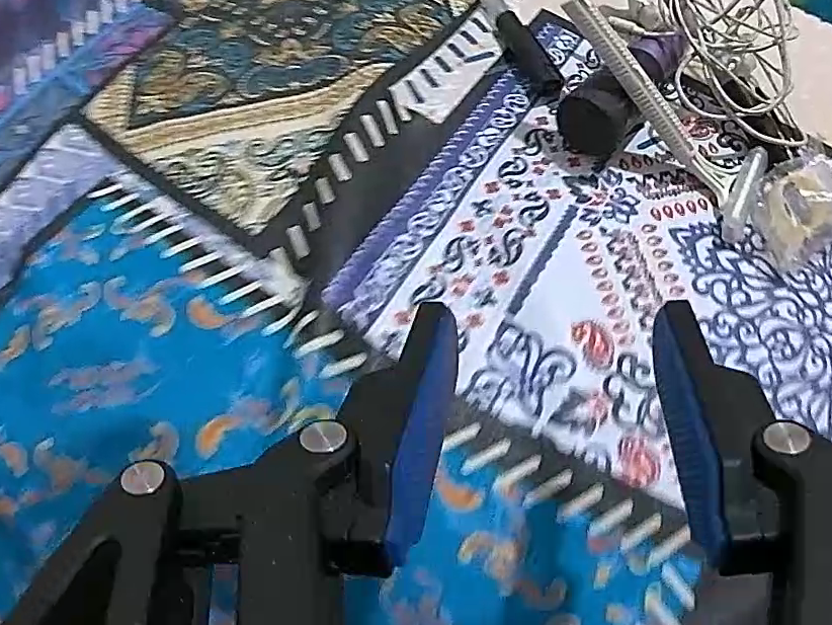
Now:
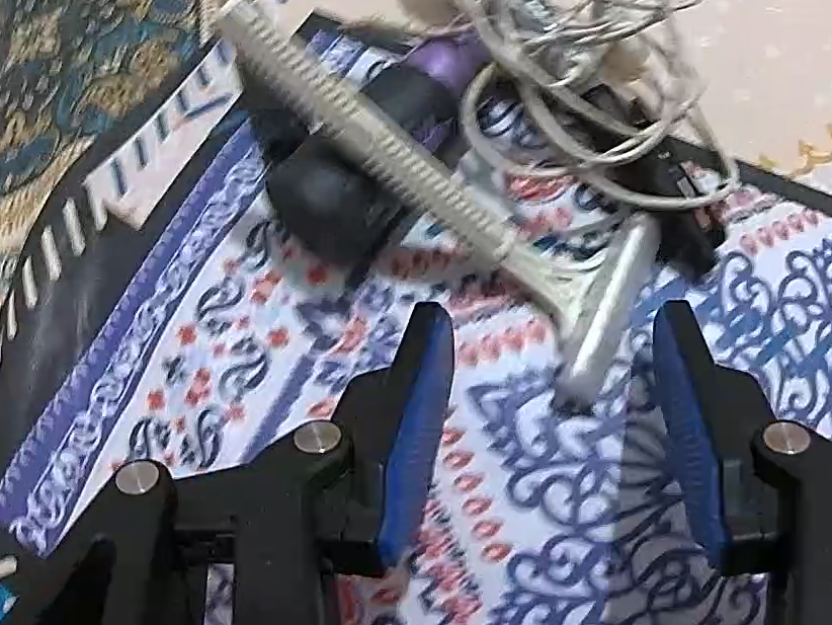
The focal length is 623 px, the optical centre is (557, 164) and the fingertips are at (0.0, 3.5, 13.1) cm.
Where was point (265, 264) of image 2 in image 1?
[539, 153]
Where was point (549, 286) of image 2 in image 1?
[711, 179]
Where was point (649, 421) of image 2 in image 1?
[764, 257]
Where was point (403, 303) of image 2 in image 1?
[629, 182]
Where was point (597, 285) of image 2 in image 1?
[738, 180]
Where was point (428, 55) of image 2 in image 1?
[646, 45]
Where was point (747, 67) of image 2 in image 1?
[806, 80]
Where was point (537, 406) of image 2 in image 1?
[706, 242]
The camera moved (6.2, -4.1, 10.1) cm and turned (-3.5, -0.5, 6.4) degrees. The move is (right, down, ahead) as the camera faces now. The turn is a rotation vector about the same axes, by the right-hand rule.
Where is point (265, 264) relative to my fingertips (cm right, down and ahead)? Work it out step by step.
Match in image 1: (539, 153)
Lens distortion: too large to triangulate
Depth ≈ 13.3 cm
Right of the camera ≈ -6.8 cm
Down from the camera ≈ 2.3 cm
From the fingertips = (right, down, depth) - fingertips = (-6.8, 2.3, 13.3) - (0.0, 3.5, 13.1) = (-6.8, -1.2, 0.2) cm
Between the fingers? no
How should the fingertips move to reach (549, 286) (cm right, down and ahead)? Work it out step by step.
Match in image 1: (711, 179)
Lens distortion: small
Without the rotation = (711, 179) rotated by (3.5, 0.5, -6.4) degrees = (716, 123)
Shift in x = 716 - 549 = 167 px
Pixels from centre = 716 - 557 = 159 px
Depth = (focal length · move right - pixels from centre · move ahead) / shift = (623 · 6.2 - 159 · 10.1) / 167 = (3862.6 - 1605.9) / 167 = 2256.7 / 167 = 13.5 cm
Right of the camera = (x - centre x) · depth / focal length = (549 - 557) · 13.5 / 623 = -0.2 cm
Down from the camera = (y - centre y) · depth / focal length = (286 - 164) · 13.5 / 623 = 2.6 cm
From the fingertips = (right, down, depth) - fingertips = (-0.2, 2.6, 13.5) - (0.0, 3.5, 13.1) = (-0.2, -0.9, 0.4) cm
Between the fingers? maybe
